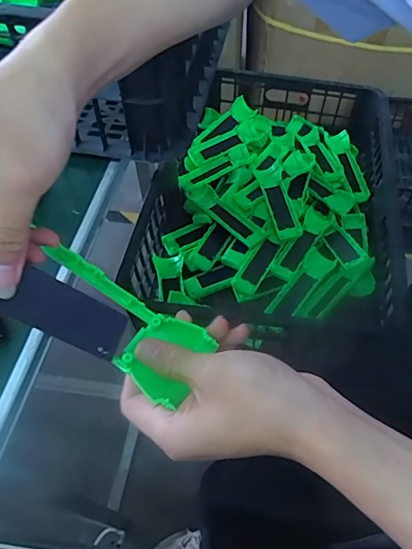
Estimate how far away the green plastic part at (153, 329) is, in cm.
26.5
